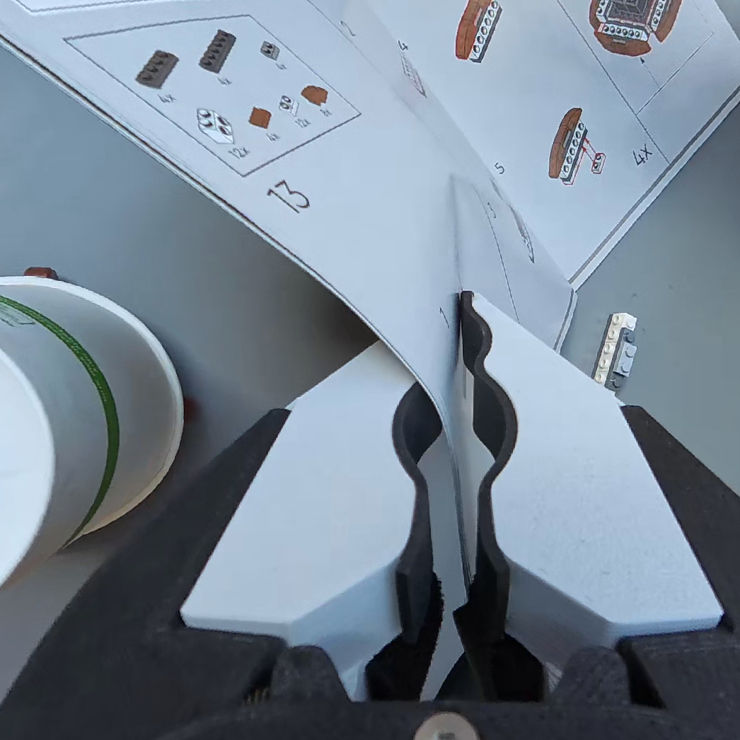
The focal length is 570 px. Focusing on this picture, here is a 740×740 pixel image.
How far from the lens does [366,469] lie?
86 millimetres

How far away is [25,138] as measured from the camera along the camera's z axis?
0.22 metres

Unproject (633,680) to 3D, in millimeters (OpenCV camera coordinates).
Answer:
(28, 32, 57)

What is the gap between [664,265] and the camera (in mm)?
292

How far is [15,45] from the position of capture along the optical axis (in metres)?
0.09

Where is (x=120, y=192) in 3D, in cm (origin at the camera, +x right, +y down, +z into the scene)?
(-8.8, -6.7, 22.9)

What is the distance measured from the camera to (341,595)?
69 mm

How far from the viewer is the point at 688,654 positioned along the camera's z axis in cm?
5.7

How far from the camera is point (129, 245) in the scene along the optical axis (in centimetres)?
23.1

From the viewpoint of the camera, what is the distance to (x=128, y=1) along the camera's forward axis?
0.11 m

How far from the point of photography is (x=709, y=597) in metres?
0.06
